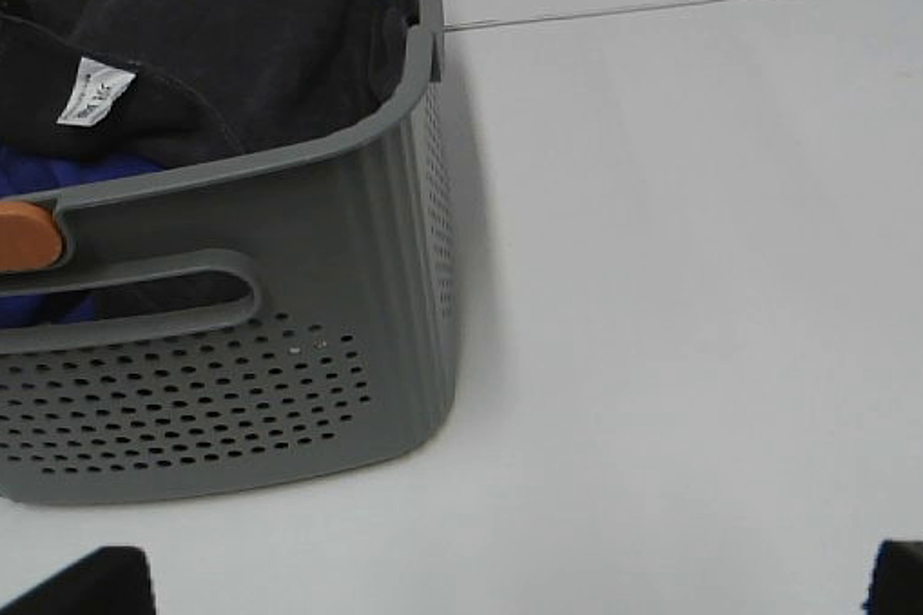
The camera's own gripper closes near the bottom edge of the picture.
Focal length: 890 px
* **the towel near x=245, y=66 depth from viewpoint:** 472 mm
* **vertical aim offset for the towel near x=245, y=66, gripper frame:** 55 mm up
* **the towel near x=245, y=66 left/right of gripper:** left
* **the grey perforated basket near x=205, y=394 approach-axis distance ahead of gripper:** 236 mm
